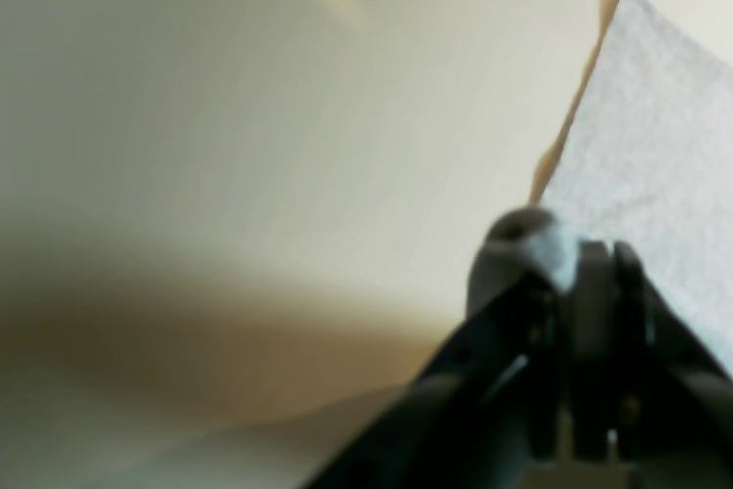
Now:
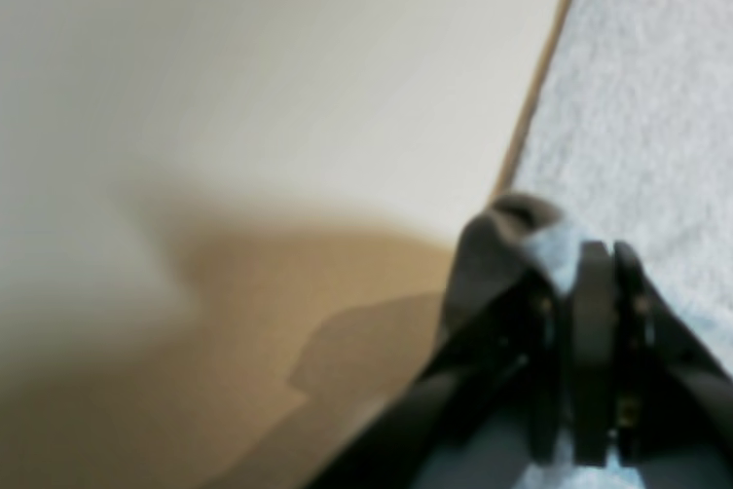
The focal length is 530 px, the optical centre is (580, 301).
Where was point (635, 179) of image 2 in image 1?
[625, 168]
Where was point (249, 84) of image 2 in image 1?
[434, 91]
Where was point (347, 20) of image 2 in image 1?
[477, 67]
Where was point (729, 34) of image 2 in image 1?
[679, 102]
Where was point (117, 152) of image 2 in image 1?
[378, 113]
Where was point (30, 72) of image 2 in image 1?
[336, 70]
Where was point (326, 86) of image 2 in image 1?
[469, 98]
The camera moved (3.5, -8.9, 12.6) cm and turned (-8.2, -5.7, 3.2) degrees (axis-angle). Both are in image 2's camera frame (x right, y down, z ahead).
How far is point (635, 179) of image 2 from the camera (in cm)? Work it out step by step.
In image 1: (625, 168)
Lens distortion: small
With the camera's turn undone = (625, 168) rotated by (8.2, 5.7, -3.2) degrees = (672, 77)
Parallax in y = 77 − 179 = -102 px
Pixels from centre = 77 − 301 = -224 px
Depth = (focal length × move down − pixels from centre × move ahead) / parallax = (530 × (-8.9) − (-224) × 12.6) / (-102) = (-4717 − (-2822.4)) / (-102) = -1894.6 / (-102) = 18.6 cm
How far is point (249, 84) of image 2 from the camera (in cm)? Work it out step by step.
In image 1: (434, 91)
Lens distortion: small
With the camera's turn undone = (434, 91) rotated by (8.2, 5.7, -3.2) degrees = (467, 11)
Parallax in x = 467 − 249 = 218 px
Pixels from centre = 467 − 580 = -113 px
Depth = (focal length × move right − pixels from centre × move ahead) / parallax = (530 × 3.5 − (-113) × 12.6) / 218 = (1855 − (-1423.8)) / 218 = 3278.8 / 218 = 15.0 cm
